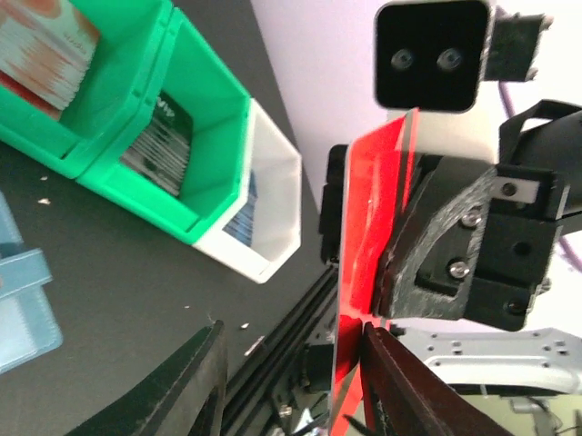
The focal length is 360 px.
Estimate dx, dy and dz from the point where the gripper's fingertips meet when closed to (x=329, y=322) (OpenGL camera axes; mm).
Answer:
(64, -139, -510)

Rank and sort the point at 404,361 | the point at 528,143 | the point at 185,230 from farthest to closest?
1. the point at 185,230
2. the point at 528,143
3. the point at 404,361

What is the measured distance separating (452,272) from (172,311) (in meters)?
0.279

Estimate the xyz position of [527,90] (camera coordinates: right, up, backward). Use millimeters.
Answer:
(368, 204, -550)

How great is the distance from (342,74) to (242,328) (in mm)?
531

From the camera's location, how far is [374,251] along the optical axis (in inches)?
3.78

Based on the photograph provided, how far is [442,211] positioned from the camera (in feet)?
0.360

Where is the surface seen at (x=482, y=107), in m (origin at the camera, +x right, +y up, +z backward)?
(0.079, 0.047, -0.146)

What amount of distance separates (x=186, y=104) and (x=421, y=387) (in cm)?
40.6

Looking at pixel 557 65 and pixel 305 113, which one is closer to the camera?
pixel 557 65

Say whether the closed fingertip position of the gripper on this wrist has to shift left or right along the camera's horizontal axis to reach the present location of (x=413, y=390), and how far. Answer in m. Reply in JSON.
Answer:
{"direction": "right", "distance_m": 0.020}

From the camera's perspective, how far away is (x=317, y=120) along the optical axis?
2.450ft

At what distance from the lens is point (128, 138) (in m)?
0.253

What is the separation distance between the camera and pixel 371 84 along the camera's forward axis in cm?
69.2

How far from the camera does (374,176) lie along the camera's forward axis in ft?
0.290

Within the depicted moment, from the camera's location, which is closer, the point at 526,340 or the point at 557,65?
the point at 526,340

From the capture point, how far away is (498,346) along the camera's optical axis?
1.326 feet

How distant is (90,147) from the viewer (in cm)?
24.6

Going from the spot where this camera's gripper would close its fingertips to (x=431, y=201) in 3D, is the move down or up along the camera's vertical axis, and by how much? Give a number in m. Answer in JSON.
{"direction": "up", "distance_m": 0.039}

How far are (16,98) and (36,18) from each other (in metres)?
0.106

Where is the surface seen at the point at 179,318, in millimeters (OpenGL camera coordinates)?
(-109, -95, -345)

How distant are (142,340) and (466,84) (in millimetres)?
300

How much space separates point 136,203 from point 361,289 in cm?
24.4

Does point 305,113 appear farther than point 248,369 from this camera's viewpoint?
Yes

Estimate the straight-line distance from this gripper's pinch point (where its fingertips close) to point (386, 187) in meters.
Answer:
0.049

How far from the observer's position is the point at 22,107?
0.217 meters

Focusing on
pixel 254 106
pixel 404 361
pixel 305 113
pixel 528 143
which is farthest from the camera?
pixel 305 113
